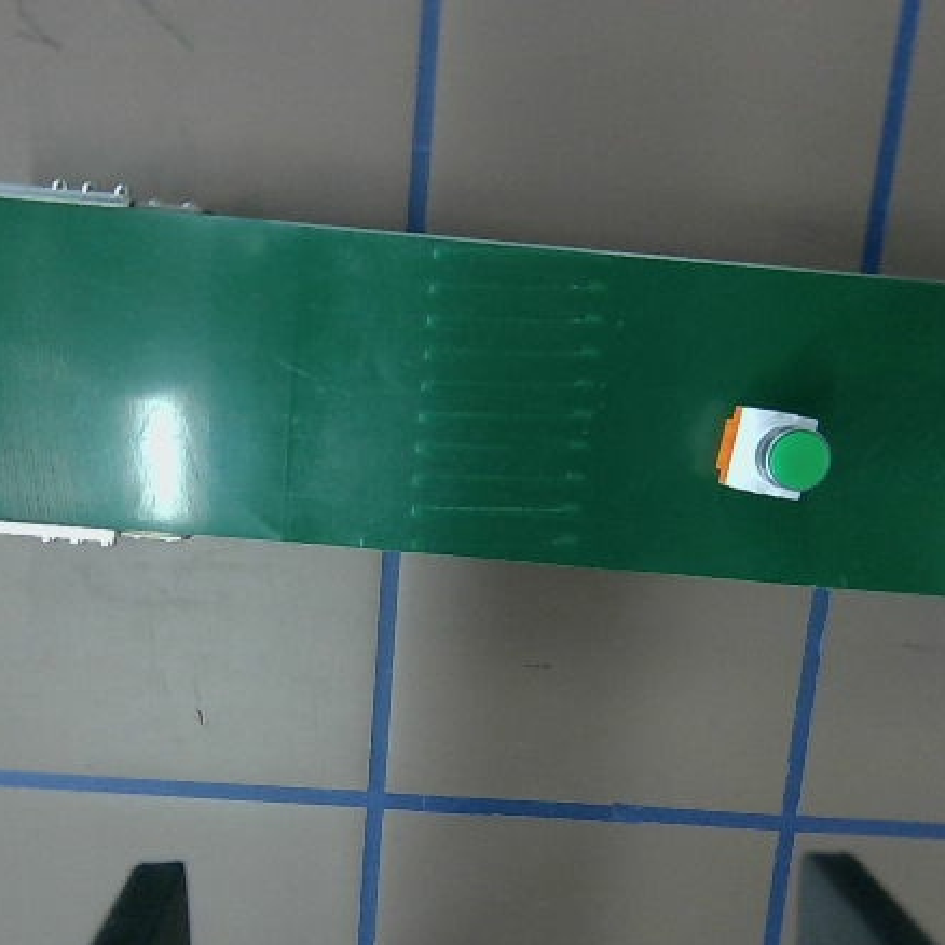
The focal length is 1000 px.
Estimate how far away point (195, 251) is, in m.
0.461
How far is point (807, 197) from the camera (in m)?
0.524
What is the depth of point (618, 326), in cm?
46.8
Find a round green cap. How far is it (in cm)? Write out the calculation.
Pixel: (797, 462)
Endpoints: (767, 460), (829, 460)
Apparent size = 829 - 767 = 62 px
Physical size ~ 2.6 cm
Depth = focal length * physical size / apparent size = 1000 * 2.6 / 62 = 41.9 cm
